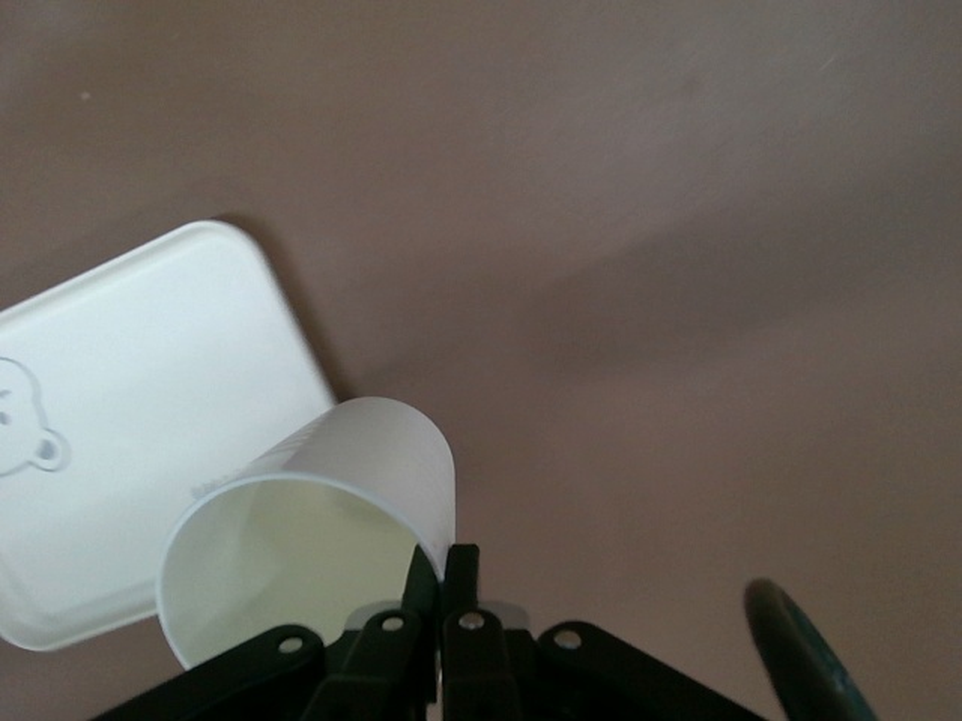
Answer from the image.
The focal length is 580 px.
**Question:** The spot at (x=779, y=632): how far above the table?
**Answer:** around 23.0 centimeters

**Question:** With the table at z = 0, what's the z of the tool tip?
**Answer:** around 19.2 centimeters

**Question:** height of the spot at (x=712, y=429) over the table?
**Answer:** around 0.0 centimeters

